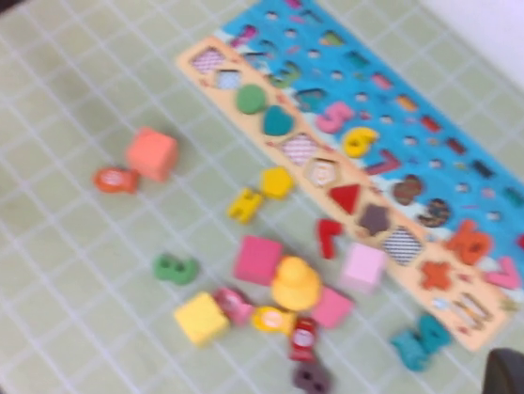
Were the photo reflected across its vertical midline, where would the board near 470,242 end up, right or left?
Left.
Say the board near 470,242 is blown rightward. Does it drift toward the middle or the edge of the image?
The edge.
